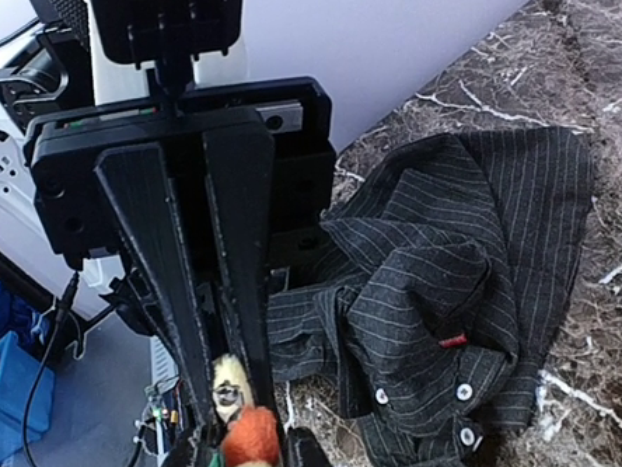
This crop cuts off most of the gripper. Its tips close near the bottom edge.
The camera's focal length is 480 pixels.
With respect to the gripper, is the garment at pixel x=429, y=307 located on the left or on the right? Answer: Hmm, right.
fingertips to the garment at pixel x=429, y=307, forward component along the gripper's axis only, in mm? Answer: Estimated 176 mm.
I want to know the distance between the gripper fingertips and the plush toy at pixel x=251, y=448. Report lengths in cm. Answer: The fingertips are 0.6 cm from the plush toy at pixel x=251, y=448.
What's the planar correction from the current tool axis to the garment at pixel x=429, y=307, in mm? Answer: The in-plane displacement from the gripper axis to the garment at pixel x=429, y=307 amounts to 119 mm right and 102 mm down.
